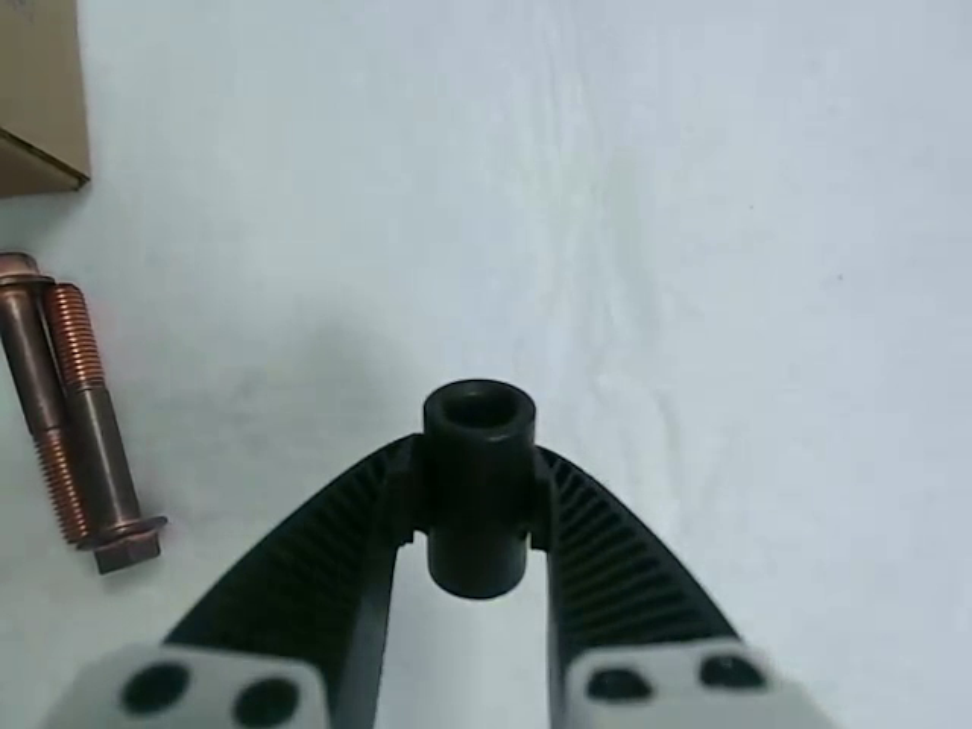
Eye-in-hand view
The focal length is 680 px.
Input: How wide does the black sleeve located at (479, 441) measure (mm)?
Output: 24
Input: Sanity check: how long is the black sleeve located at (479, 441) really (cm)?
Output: 4
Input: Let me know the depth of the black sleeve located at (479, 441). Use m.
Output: 0.12
